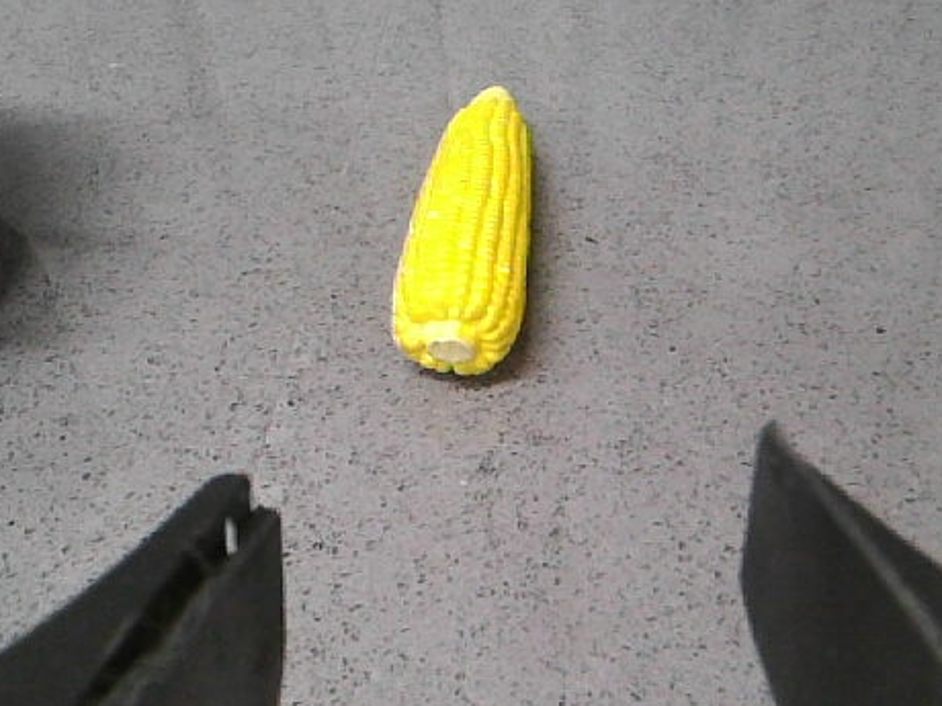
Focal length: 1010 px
Q1. How far forward must the end effector still travel before its fingertips draw level with the corn? In cm, please. A rough figure will do. Answer in a sentence.
A1. Projected onto the approach axis, the distance from the fingertips to the corn comes to 25 centimeters.

Q2. is the corn left of the jaws
(Y/N)
A2. Y

